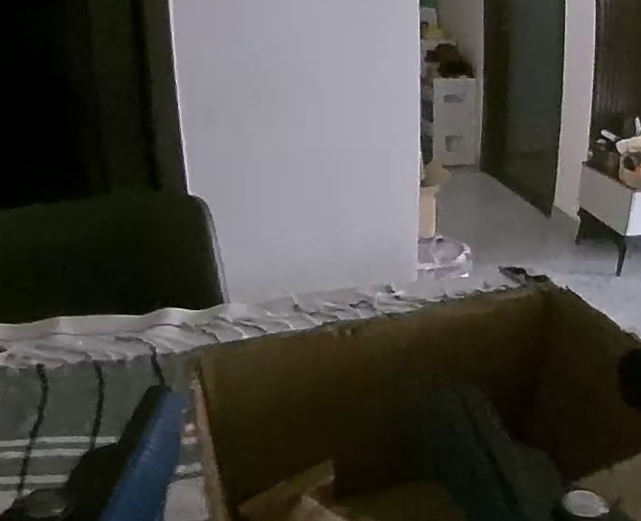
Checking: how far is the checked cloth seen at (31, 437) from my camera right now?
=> ~42.4 cm
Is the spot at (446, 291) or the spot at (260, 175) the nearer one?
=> the spot at (446, 291)
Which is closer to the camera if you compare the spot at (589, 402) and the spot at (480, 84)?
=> the spot at (589, 402)
